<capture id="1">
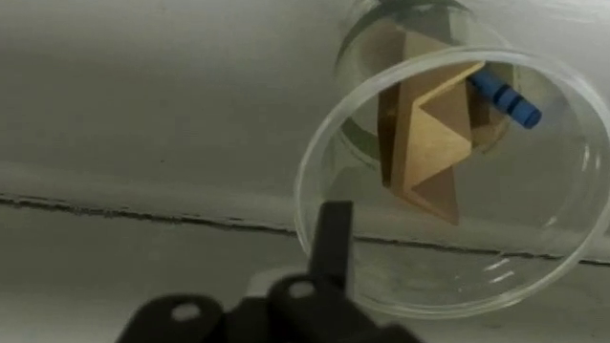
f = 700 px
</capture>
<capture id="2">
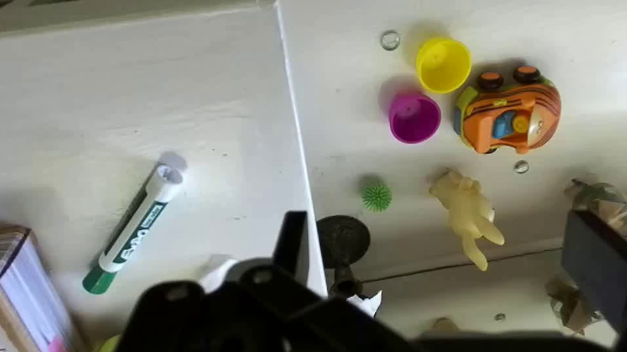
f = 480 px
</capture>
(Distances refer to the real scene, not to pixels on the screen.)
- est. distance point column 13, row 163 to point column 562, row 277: 75.9cm
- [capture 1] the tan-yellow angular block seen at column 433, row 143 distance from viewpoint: 22.0cm
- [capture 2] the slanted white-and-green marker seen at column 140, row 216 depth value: 34.3cm
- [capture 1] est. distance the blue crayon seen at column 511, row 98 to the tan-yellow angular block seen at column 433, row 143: 3.5cm
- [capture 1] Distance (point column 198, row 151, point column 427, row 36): 14.1cm
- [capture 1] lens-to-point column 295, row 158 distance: 32.1cm
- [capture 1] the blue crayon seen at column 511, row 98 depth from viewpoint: 23.0cm
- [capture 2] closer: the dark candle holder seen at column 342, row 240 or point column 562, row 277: the dark candle holder seen at column 342, row 240
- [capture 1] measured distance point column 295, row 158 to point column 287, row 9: 7.3cm
